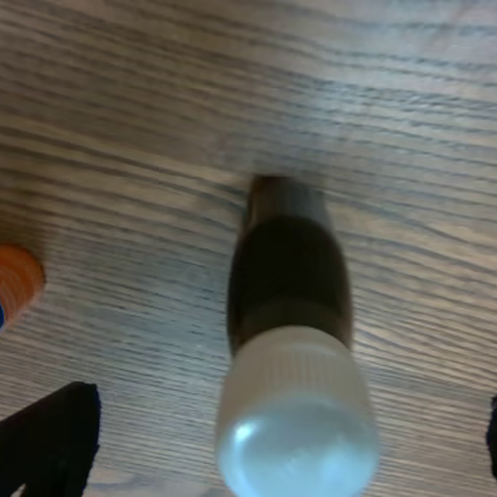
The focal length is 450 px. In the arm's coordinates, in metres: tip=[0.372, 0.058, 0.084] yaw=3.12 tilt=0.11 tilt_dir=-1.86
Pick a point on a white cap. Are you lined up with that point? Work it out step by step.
White cap: at (298, 446)
Where the gripper would land: (288, 408)
Gap right in the image ~ 0.002 m
Gap up in the image ~ 0.008 m, after correcting for the viewing angle (in raw pixels, the point is below the landing spot)
Image right, in the arm's axes = (cos(yaw), sin(yaw)) = (cos(3.12), sin(3.12)) = (-1.000, 0.022)
Image up, in the arm's axes = (-sin(yaw), cos(yaw)) = (-0.022, -1.000)
Move = gap right * image right + gap up * image up = 0.002 * (-1.000, 0.022) + 0.008 * (-0.022, -1.000) = (-0.002, -0.008) m
Goal = tip + move = (0.372, 0.058) + (-0.002, -0.008) = (0.370, 0.050) m
Distance to move = sqrt((-0.002)**2 + (-0.008)**2) = 0.008 m
Lined up (within 0.02 m)? 0.008 < 0.02, so yes
